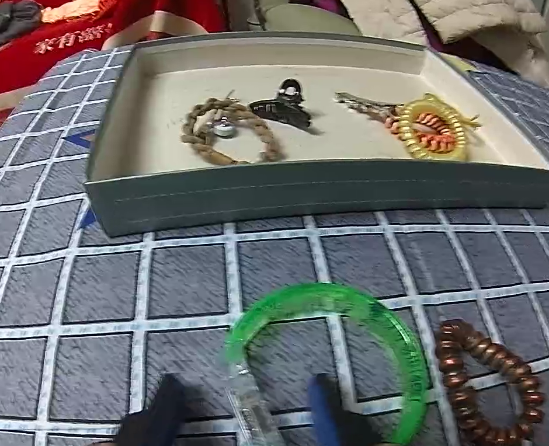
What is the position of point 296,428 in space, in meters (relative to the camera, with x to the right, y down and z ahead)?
(0.009, 0.070, 0.110)

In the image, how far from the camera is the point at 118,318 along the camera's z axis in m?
0.135

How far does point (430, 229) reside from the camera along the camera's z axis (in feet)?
0.601

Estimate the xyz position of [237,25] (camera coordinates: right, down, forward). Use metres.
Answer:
(-0.142, -0.904, 1.457)

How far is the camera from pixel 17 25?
33.98 inches

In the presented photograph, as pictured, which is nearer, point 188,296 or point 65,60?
point 188,296

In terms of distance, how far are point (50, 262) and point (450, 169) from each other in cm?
20.7

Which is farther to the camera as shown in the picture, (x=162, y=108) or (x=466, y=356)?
(x=162, y=108)

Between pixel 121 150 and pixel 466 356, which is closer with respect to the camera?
pixel 466 356

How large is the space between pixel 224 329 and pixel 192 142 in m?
0.113

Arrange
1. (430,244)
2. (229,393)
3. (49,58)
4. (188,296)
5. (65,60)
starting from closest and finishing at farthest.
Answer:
(229,393), (188,296), (430,244), (65,60), (49,58)

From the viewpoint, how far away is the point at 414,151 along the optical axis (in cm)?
21.9

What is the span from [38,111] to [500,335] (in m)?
0.371

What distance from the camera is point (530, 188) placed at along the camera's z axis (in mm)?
194

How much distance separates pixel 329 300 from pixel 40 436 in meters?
0.128

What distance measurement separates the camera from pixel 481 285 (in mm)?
160

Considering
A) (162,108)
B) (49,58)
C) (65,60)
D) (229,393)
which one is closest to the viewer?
(229,393)

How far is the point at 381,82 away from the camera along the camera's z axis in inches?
12.46

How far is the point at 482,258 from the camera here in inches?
6.81

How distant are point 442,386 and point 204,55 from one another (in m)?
0.313

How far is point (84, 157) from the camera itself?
0.701 feet

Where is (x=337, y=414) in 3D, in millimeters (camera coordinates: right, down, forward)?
(19, 52, 88)
